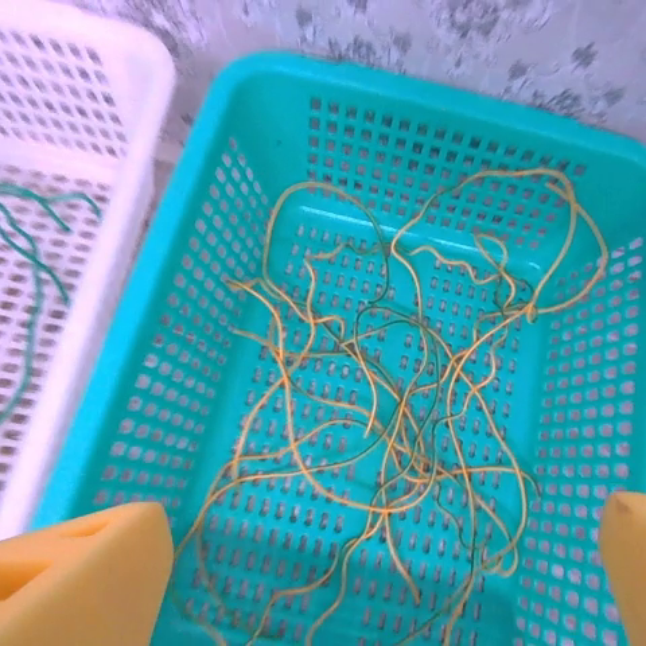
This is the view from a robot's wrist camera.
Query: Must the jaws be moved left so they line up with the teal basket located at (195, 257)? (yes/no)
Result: yes
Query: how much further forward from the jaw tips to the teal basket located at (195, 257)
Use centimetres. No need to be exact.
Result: 19 cm ahead.
